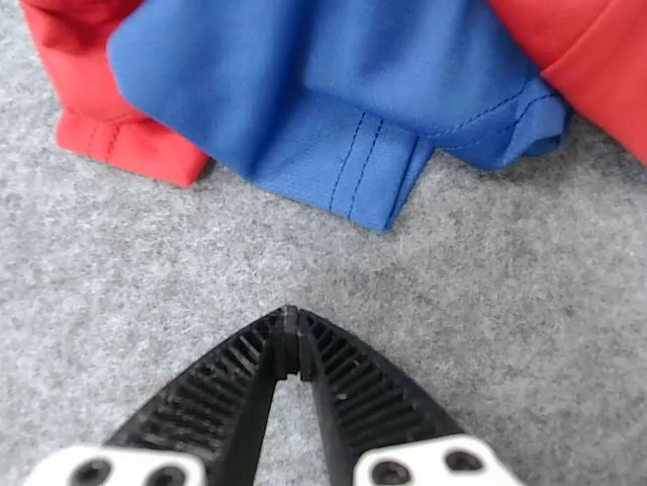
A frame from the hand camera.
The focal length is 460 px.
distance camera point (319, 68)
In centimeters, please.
about 12.2 centimeters
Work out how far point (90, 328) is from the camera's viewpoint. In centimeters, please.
about 14.0 centimeters
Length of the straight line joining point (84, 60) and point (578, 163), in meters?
about 0.142 meters
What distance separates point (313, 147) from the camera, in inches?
about 5.3 inches
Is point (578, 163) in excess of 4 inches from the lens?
yes
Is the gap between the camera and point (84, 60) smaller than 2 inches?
no
